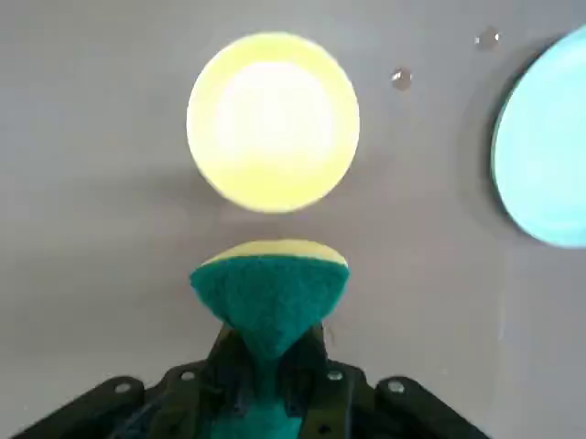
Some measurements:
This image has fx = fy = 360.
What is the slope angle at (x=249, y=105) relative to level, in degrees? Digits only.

2

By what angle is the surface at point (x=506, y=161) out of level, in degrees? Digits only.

28

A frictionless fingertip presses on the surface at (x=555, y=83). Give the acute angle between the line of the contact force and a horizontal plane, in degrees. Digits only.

86

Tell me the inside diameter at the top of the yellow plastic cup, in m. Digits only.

0.113

